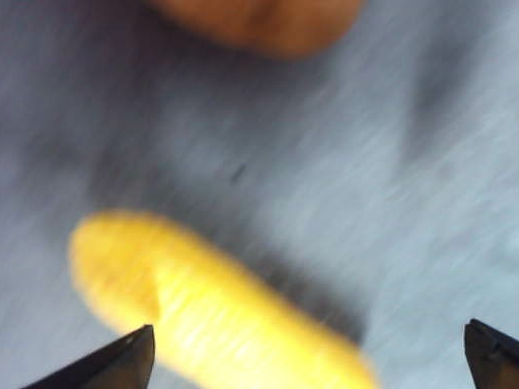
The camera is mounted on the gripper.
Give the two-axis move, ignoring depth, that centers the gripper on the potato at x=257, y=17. Left 15 millimetres, up 85 millimetres
